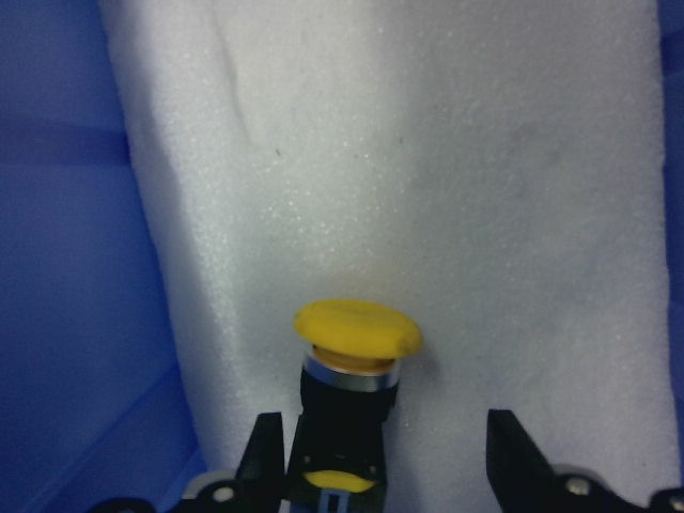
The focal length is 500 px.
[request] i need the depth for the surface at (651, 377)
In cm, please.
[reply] Looks like 16.7 cm.
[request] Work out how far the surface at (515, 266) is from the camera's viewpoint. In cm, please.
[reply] 16.3 cm.
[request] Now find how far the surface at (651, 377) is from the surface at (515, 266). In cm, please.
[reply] That's roughly 6.1 cm.
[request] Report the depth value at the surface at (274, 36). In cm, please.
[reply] Its depth is about 15.7 cm.
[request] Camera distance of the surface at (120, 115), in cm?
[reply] 16.4 cm from the camera.
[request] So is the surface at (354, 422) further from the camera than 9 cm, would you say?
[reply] Yes.
